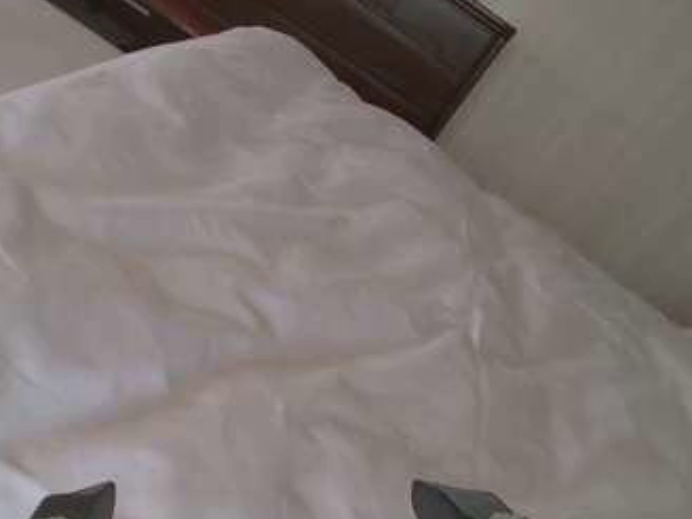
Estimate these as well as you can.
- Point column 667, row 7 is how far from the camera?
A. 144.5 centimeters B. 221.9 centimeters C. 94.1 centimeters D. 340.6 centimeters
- D. 340.6 centimeters
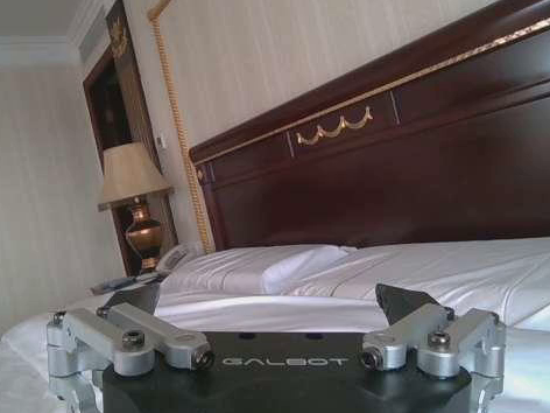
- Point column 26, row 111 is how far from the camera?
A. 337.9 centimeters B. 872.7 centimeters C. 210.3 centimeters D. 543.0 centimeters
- A. 337.9 centimeters
